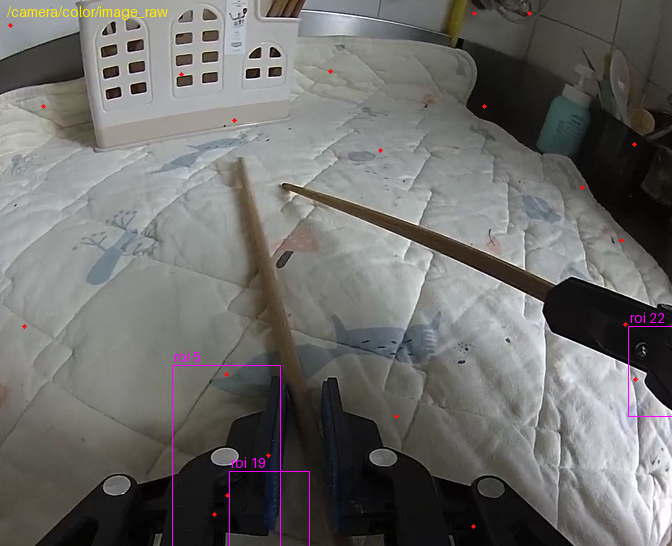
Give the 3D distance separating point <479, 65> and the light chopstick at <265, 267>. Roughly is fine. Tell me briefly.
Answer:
I get 0.51 m.
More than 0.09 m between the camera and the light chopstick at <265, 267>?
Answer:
yes
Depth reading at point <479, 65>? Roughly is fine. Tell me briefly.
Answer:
Roughly 0.45 m.
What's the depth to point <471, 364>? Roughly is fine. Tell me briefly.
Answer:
Point <471, 364> sits about 0.14 m away.
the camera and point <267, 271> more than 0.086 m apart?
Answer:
yes
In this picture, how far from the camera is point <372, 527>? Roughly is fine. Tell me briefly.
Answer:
It's 0.06 m away.
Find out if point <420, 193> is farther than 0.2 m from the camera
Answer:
yes
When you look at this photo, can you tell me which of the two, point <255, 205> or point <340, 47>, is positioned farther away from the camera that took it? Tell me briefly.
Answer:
Point <340, 47> lies farther out.
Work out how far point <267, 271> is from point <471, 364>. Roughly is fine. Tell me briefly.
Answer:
Around 0.10 m.
